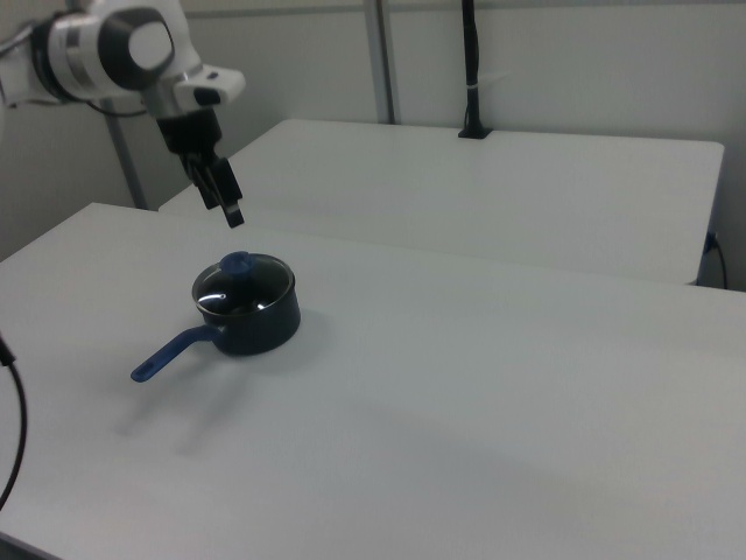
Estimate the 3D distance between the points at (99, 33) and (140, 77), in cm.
6.1
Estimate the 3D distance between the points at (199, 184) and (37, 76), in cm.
27.9
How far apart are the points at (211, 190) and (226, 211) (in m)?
0.035
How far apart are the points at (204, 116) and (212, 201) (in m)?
0.164
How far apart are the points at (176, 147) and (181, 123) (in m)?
0.037
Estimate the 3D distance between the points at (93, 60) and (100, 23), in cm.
3.9
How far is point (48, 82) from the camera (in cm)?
80.6
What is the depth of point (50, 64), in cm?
79.1
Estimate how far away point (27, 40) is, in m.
0.797
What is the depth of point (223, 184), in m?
0.929
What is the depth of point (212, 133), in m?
0.936
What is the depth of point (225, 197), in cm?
93.5
